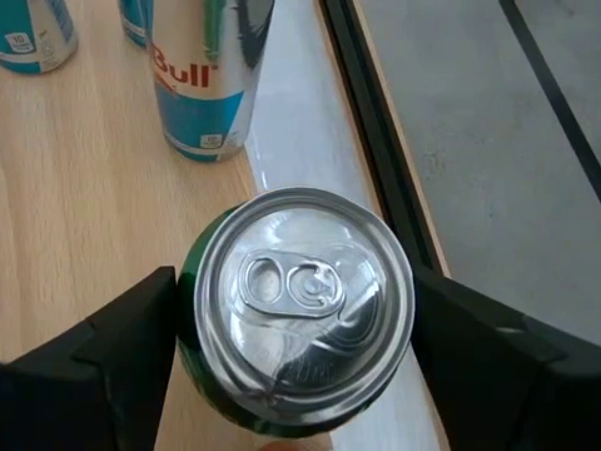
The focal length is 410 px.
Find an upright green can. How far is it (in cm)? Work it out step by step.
Location: (294, 311)
Opposite edges: (180, 310), (414, 315)
Span in pixels = sqrt((414 - 180)**2 + (315 - 310)**2) = 234 px
True span ~ 5.6 cm
Distance from the camera = focal length * true span / span in pixels = 410 * 5.6 / 234 = 9.8 cm
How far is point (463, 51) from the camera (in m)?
1.365
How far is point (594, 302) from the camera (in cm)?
114.0
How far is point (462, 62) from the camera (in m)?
1.351
